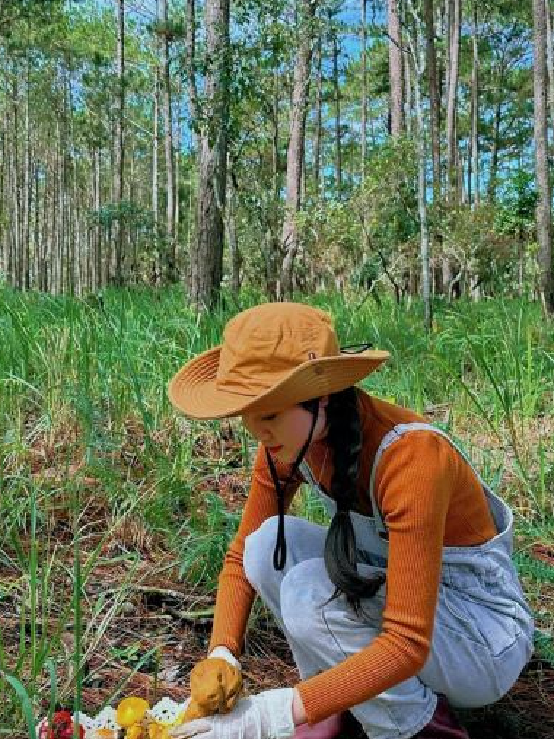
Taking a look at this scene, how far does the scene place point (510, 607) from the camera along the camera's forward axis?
1.58 m

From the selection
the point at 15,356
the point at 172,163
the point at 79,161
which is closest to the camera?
the point at 15,356

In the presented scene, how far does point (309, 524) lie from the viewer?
169 cm

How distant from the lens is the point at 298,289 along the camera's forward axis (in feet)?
33.2

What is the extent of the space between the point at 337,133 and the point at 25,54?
30.4 feet

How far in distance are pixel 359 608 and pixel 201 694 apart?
1.19ft

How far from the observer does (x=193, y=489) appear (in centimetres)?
245

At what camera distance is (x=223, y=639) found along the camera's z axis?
1.59m

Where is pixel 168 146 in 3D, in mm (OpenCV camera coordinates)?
(-2015, -4140, 14527)

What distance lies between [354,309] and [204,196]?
1.25 metres

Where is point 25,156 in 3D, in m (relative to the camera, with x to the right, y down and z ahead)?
(-9.18, -7.78, 28.66)

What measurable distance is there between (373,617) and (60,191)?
31914 mm

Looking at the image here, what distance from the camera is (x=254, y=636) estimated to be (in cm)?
201

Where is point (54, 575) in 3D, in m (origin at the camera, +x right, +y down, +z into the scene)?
(-0.53, 0.48, 2.02)

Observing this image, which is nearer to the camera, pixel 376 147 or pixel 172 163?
pixel 376 147

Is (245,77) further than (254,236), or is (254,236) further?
(254,236)

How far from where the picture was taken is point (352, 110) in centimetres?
2541

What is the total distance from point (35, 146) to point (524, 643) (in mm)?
29860

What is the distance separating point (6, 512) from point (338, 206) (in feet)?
24.3

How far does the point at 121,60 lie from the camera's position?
15.3 meters

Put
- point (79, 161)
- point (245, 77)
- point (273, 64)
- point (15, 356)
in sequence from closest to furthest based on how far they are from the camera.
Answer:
point (15, 356) < point (245, 77) < point (273, 64) < point (79, 161)

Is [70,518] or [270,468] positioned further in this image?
[70,518]

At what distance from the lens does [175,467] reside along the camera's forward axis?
2.37 m
